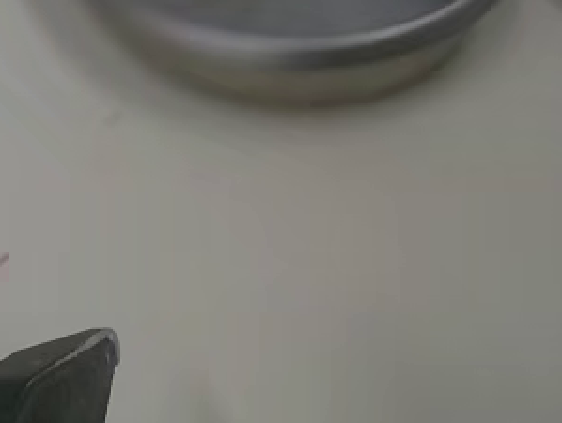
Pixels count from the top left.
Determine the distance from pixel (x=343, y=371) to pixel (x=200, y=61). [inches] Round it.
=> 3
How far from pixel (x=59, y=59) is pixel (x=416, y=202)? [inches] Round it.
=> 4
Determine whether pixel (x=416, y=202) is located at a distance greater than 8.7 inches from the camera.
=> no
Let me know the depth of pixel (x=373, y=47). [inches] Round it.
=> 6
At what distance from the camera does pixel (x=59, y=59) appear? [inches] Round it.
=> 7
Is it more than 4 inches from the camera to pixel (x=286, y=164)?
=> yes
which is nearer, pixel (x=230, y=183) or pixel (x=343, y=371)
=> pixel (x=343, y=371)
